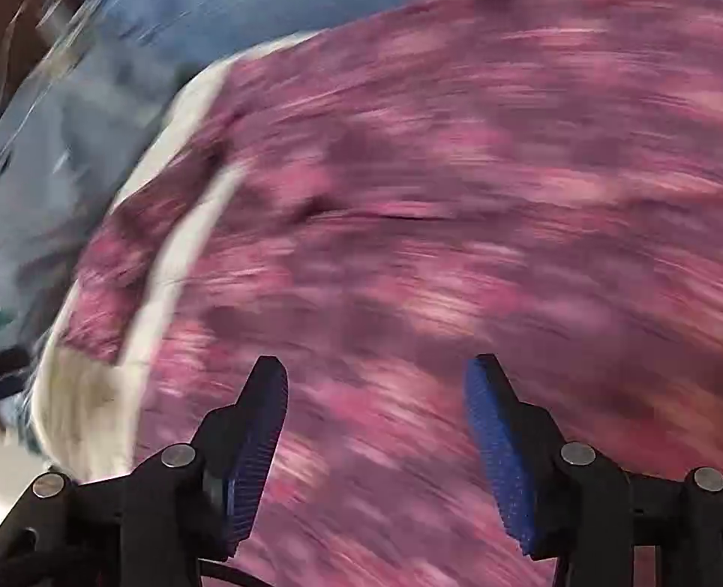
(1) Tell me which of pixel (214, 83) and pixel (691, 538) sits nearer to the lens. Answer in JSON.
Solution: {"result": "pixel (691, 538)"}
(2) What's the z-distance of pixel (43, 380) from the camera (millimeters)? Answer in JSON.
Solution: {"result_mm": 463}
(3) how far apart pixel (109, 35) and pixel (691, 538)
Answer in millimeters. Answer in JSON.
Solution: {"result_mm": 869}
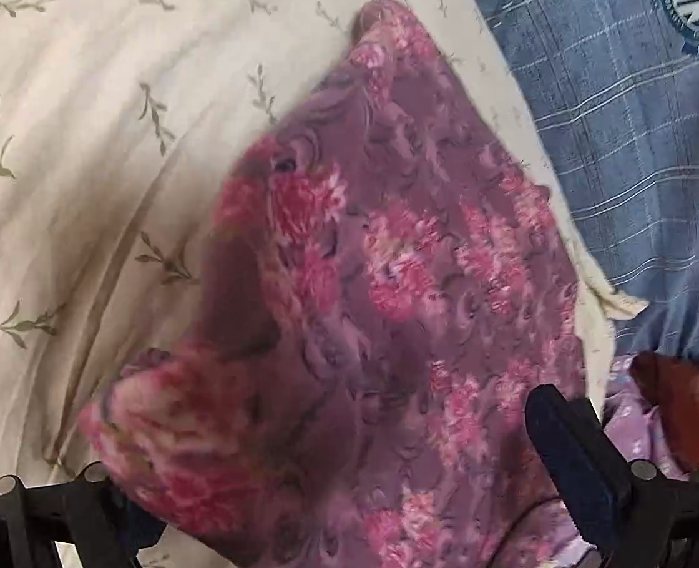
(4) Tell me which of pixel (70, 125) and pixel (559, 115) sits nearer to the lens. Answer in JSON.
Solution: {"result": "pixel (70, 125)"}
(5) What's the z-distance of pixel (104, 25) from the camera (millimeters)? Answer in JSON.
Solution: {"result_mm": 106}
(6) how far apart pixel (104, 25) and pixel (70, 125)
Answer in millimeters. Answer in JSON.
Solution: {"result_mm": 48}
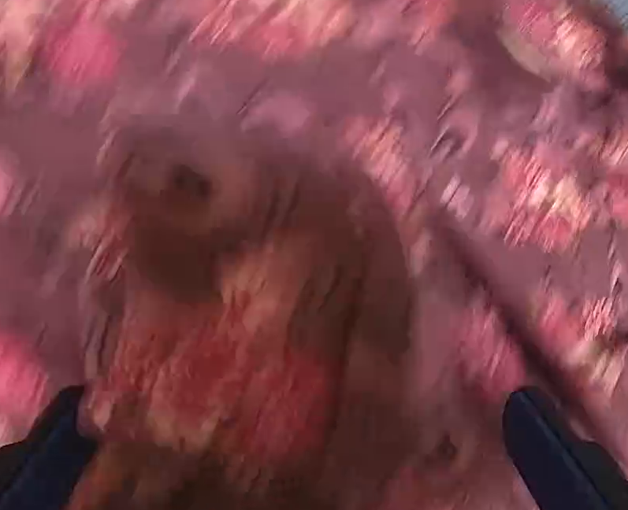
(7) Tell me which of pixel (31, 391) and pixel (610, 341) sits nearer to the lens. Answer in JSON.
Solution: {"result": "pixel (31, 391)"}
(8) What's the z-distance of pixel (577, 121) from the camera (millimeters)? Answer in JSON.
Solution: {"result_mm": 188}
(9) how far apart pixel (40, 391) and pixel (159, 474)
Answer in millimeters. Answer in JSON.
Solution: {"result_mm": 35}
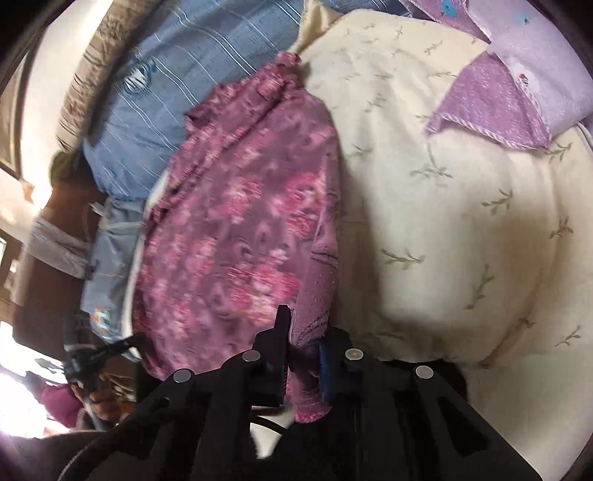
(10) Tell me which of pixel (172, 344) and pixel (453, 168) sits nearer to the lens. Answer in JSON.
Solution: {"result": "pixel (453, 168)"}
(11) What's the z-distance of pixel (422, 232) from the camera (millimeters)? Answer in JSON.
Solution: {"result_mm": 116}
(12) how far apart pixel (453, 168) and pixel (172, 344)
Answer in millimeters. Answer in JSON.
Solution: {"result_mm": 305}
